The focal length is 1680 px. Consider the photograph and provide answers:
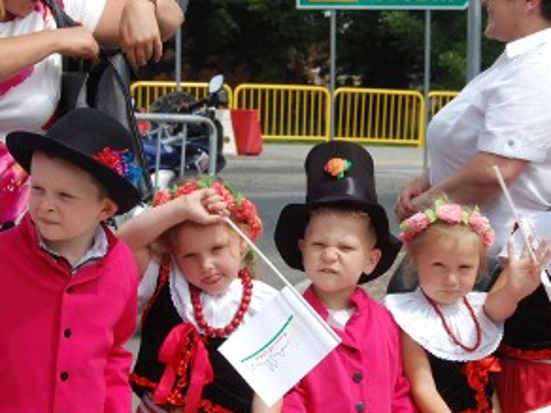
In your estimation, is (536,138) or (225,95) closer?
(536,138)

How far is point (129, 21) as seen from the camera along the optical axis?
4662 mm

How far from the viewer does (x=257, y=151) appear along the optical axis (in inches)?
1119

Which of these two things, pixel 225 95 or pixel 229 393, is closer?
pixel 229 393

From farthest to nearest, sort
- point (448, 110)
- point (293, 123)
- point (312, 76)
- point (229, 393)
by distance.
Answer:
1. point (312, 76)
2. point (293, 123)
3. point (448, 110)
4. point (229, 393)

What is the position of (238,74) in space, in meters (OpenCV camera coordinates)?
(-0.94, -3.38, 43.20)

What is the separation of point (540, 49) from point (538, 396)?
1.03 m

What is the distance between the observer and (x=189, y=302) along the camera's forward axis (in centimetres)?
438

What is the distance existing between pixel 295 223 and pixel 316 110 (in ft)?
96.8

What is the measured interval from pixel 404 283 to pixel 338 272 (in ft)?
1.40

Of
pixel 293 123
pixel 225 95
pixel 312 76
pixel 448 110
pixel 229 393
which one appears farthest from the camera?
pixel 312 76

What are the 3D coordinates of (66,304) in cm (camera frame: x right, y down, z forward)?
(-51, 24, 408)

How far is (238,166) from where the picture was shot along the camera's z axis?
25.9 meters

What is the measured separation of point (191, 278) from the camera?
4.39m

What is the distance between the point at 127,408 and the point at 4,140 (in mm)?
856

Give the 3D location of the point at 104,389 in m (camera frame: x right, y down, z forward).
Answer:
(-0.42, 0.45, 4.16)

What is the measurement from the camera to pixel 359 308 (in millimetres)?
4528

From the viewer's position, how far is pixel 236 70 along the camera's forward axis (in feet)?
142

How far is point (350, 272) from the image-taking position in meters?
4.45

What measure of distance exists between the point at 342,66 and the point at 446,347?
3699 centimetres

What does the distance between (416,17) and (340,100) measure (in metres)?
2.95

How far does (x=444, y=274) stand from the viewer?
460cm

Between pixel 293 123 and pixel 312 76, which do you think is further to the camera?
pixel 312 76
